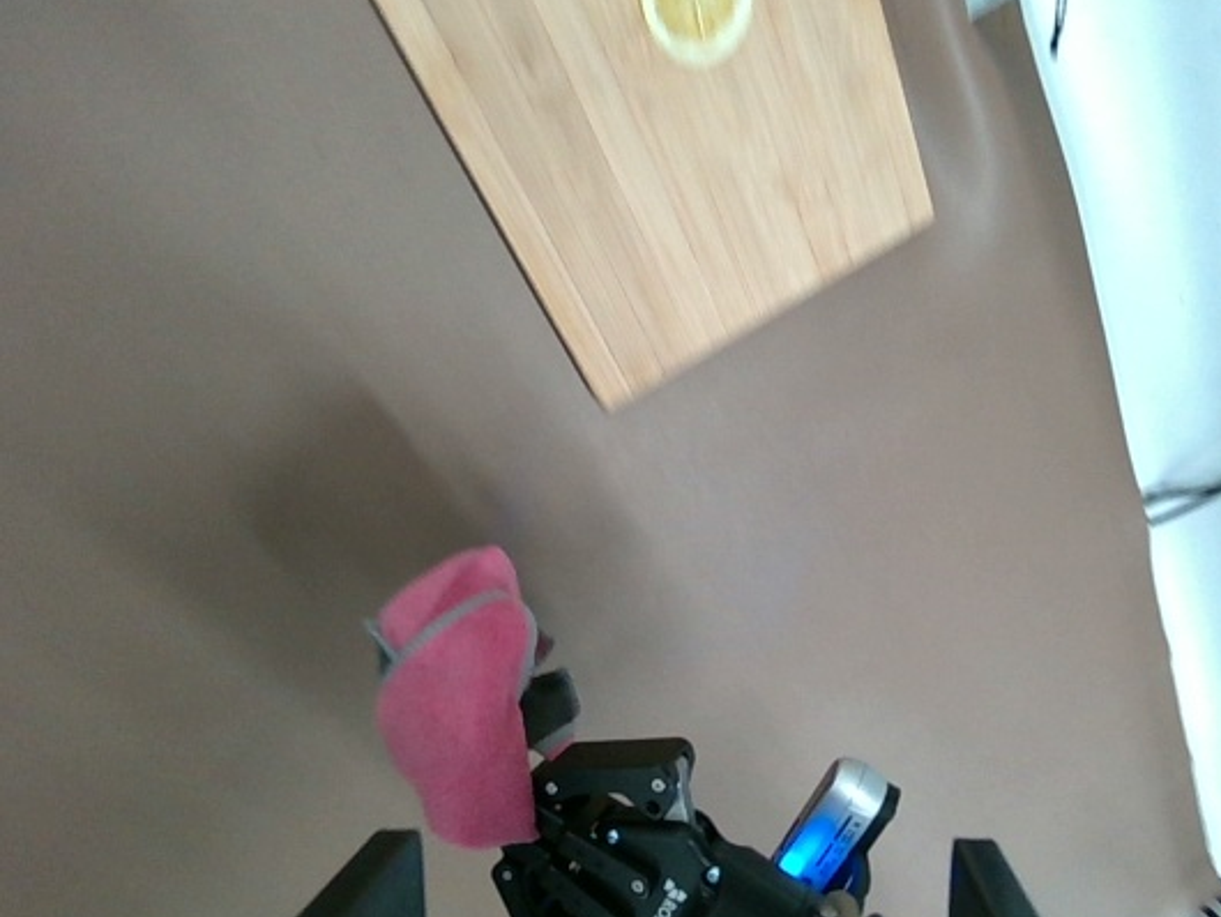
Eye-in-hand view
the cloth width: 6.8 cm
the cloth length: 11.7 cm
